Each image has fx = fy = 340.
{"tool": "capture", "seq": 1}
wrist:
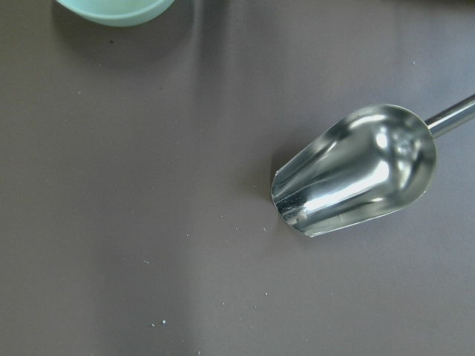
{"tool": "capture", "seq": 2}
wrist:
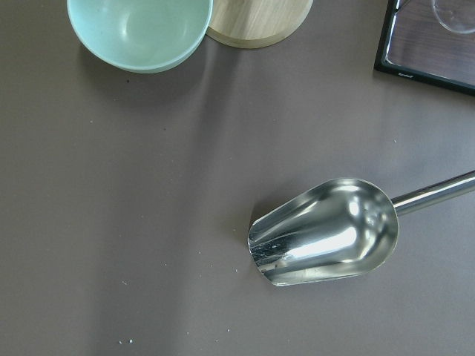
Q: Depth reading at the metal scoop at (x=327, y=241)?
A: 35.0 centimetres
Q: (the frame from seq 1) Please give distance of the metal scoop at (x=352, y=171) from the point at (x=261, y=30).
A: 16.3 centimetres
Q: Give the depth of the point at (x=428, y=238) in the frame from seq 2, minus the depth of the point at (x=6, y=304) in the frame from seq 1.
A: 5.4 centimetres
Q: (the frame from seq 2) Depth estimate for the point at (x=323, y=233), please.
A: 35.0 centimetres
